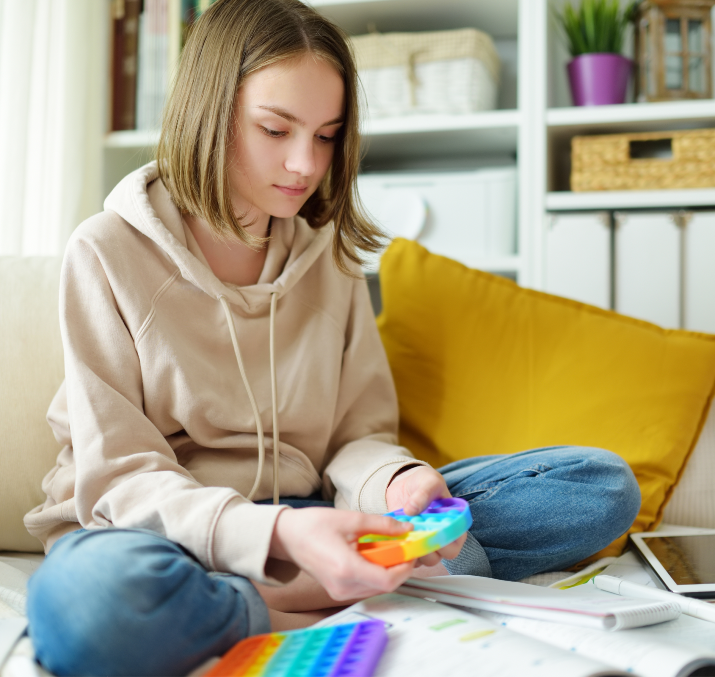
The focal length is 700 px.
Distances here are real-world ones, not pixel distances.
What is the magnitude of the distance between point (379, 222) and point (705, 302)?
0.64 meters

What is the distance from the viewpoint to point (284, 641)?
1.75 feet

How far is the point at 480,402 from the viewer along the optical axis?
1062 mm

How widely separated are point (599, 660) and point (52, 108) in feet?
4.47

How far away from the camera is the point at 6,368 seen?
891 millimetres

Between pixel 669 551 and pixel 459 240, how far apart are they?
0.77 meters

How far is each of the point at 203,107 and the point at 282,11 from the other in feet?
0.51

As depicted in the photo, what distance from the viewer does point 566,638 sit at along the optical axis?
0.56 m

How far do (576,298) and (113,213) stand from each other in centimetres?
90

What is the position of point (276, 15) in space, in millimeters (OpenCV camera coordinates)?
(-97, -389, 839)

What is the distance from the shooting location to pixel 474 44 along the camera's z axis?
1358 mm

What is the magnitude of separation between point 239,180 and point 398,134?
69 centimetres

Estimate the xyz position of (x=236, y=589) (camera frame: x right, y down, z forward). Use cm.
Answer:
(-10, 22, 60)

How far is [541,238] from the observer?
1.38 m

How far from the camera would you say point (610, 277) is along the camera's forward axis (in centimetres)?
135

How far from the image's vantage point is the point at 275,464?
0.84 m

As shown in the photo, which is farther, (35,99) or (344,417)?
(35,99)

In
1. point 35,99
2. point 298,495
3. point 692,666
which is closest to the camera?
point 692,666

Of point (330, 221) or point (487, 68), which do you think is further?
point (487, 68)

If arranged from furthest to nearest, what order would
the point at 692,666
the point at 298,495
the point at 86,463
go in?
the point at 298,495
the point at 86,463
the point at 692,666

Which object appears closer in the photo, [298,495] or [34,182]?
[298,495]

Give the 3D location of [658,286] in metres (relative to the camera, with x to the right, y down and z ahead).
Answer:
(0.57, -0.10, 1.33)

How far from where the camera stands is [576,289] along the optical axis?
1.37 meters
